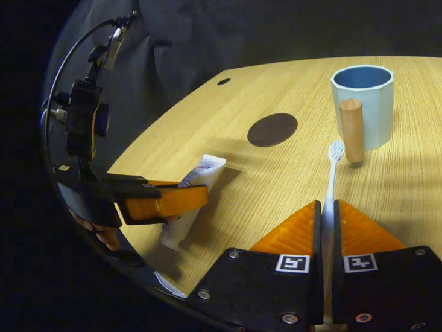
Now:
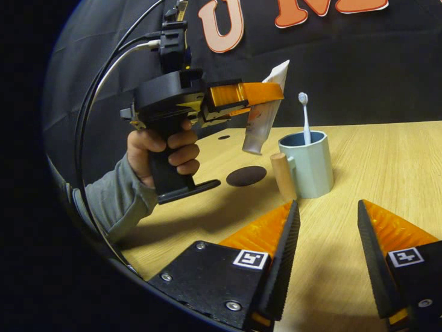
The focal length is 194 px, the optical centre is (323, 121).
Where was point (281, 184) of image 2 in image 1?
[352, 139]
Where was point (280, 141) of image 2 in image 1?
[336, 81]
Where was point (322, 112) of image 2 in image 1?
[341, 40]
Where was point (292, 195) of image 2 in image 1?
[360, 151]
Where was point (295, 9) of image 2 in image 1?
out of view
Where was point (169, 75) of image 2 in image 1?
moved
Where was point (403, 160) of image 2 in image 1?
out of view
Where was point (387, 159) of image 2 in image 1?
[433, 100]
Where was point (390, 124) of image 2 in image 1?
[416, 60]
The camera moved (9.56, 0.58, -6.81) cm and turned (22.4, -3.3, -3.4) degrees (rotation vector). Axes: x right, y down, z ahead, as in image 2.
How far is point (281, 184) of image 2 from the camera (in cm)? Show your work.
Same point in image 1: (352, 139)
Lens distortion: too large to triangulate
Depth by eye ~ 25.1 cm
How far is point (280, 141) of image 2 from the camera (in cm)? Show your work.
Same point in image 1: (336, 81)
Lens distortion: too large to triangulate
Depth by eye ~ 29.3 cm
